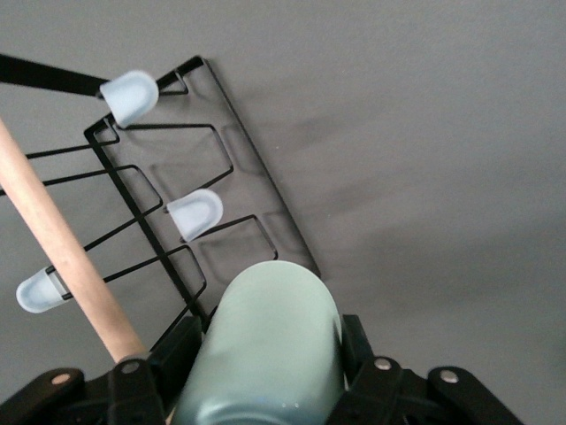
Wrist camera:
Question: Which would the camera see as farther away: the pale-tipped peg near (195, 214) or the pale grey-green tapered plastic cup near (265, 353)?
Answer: pale-tipped peg

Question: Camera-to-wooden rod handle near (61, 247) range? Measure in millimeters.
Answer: 143

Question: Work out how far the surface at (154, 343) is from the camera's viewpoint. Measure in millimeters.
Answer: 360

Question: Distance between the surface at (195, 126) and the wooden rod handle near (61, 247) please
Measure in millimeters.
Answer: 187

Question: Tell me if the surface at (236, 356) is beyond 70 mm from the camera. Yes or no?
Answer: Yes.

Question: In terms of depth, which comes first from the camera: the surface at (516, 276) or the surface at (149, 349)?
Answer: surface at (516, 276)

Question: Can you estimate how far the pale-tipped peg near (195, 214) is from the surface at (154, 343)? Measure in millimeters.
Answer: 261

